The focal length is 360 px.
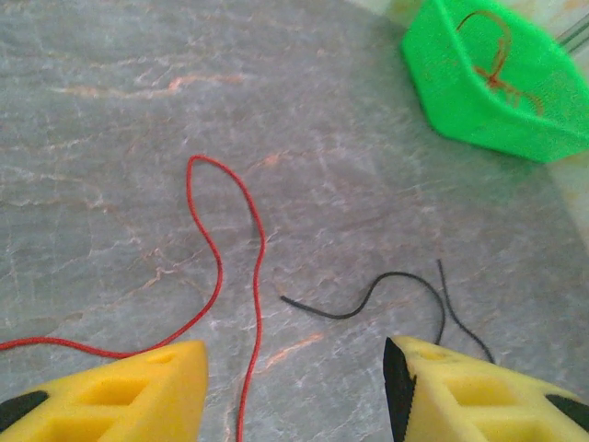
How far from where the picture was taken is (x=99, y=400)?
0.236 feet

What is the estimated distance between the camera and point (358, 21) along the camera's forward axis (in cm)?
55.3

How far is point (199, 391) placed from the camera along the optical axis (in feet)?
0.292

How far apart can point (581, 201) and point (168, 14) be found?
729 mm

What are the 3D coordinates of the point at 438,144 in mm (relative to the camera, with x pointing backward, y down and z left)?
(-506, -109, -208)

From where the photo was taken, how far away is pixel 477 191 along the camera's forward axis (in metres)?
0.499

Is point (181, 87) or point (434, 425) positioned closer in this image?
point (434, 425)

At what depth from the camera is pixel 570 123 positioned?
63.2 centimetres

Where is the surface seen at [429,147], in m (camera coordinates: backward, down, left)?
(-0.491, -0.101, -0.189)

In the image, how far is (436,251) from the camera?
0.406m

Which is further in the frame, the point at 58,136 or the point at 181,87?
the point at 181,87

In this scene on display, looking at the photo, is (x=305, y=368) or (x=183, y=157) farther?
(x=183, y=157)

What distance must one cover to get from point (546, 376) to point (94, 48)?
56.7cm

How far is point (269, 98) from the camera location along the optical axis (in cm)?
38.7

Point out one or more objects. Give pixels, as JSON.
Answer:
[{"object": "red cable", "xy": [261, 249]}, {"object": "black cable", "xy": [398, 273]}]

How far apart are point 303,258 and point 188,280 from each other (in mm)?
103

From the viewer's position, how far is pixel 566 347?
1.447 ft

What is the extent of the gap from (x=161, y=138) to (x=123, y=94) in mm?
51
